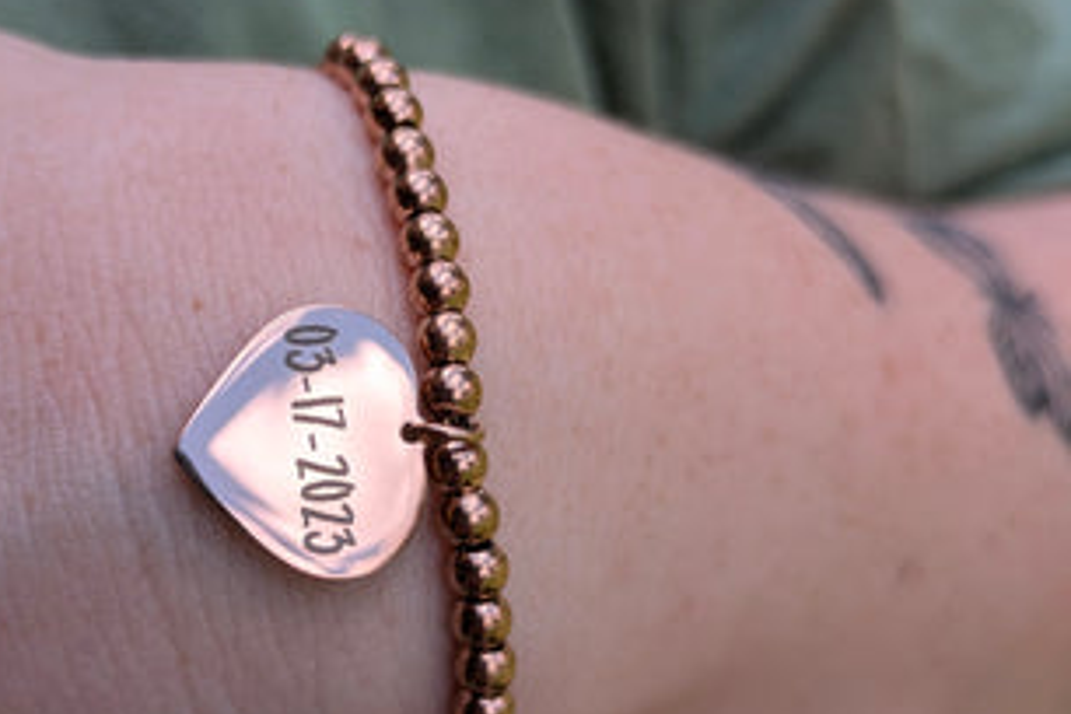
distance from camera to the silver heart pendant near (313, 442) in centimetres?
Answer: 19.3
What is the depth value of the bracelet near (365, 498) in centimetres?
Answer: 19.5
Give the 3D distance separating the silver heart pendant near (313, 442) and the bracelet near (365, 498). Use centimetres.
Answer: 0.6
What's the depth of the point at (26, 432) in this frame in centimetres?
Answer: 18.7
is the point at (292, 236) closer than 11 cm to the camera
(Y/N)
Answer: N
What's the camera depth reading for the point at (467, 155) in centimetres?
Answer: 20.7
How far is the point at (712, 582) to the point at (26, 432) in centimetres?
Answer: 5.9
